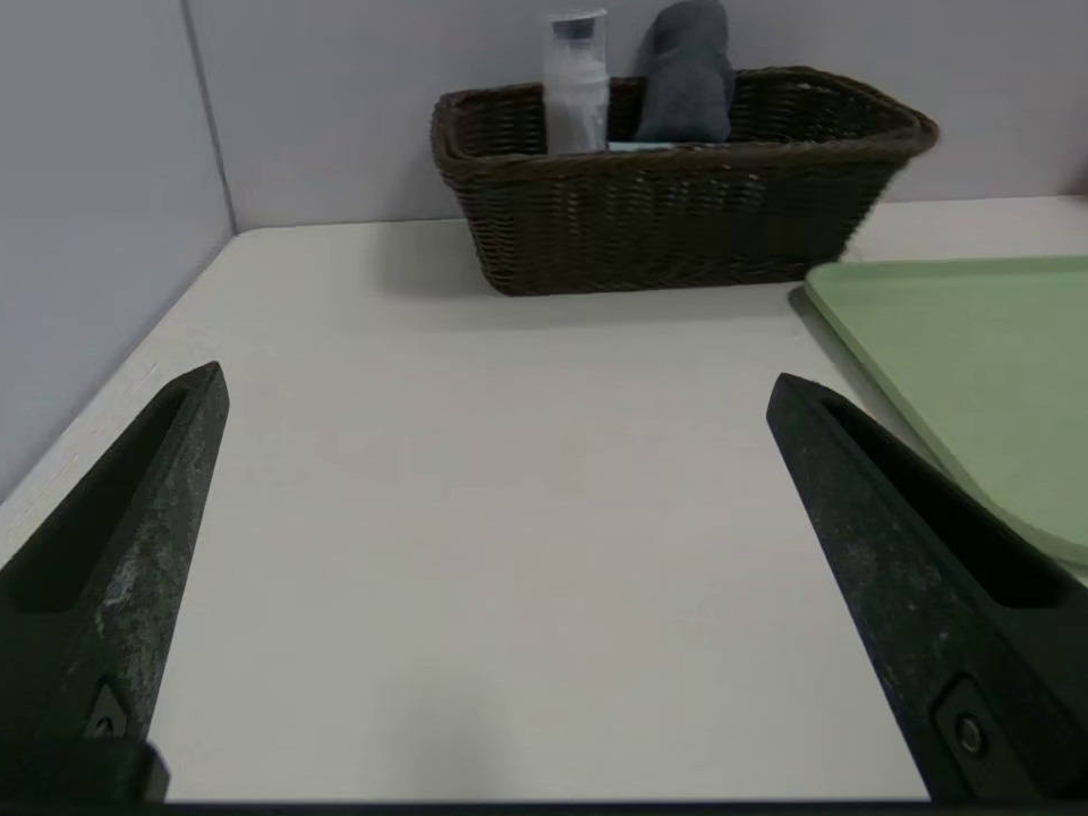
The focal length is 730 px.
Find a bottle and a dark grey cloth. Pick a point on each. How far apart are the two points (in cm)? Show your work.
Bottle: at (574, 52), depth ≈ 44.4 cm
Dark grey cloth: at (685, 52), depth ≈ 49.8 cm
Offset in the image plane ≈ 9.0 cm
Depth offset = 49.8 − 44.4 = 5.4 cm
Total distance = √(offset in the image plane² + depth offset²) = √(9.0² + 5.4²) = 10.5 cm
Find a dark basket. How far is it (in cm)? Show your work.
Position in the image: (740, 211)
Edges: (457, 196), (904, 166)
Span in the image = √((904 − 457)² + (196 − 166)²) = 448 px
Physical span ≈ 25.5 cm
Distance from the camera = focal length × physical span ÷ span in the image = 730 × 25.5 ÷ 448 = 41.6 cm
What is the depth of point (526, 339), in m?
0.44
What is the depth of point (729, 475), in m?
0.32
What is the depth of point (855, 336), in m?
0.40
